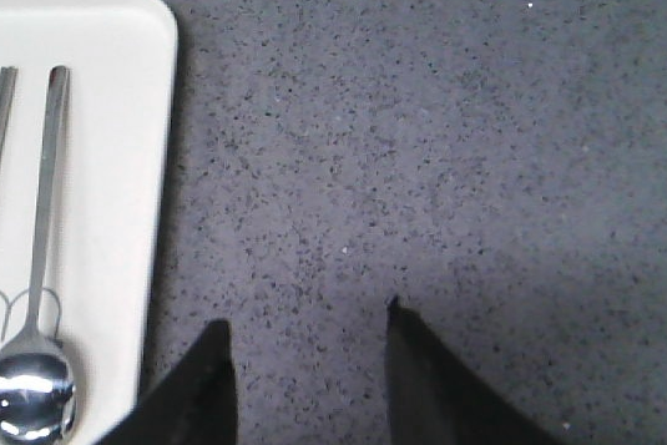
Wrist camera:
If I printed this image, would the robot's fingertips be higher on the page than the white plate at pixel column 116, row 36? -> No.
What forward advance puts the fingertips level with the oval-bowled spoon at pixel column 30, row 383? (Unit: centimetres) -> 10.2 centimetres.
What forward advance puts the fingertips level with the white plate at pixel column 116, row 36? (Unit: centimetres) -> 22.8 centimetres.
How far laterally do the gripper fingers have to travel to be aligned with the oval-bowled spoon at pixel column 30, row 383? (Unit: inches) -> Left: 4.3 inches.
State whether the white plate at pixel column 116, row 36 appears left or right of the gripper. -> Left.
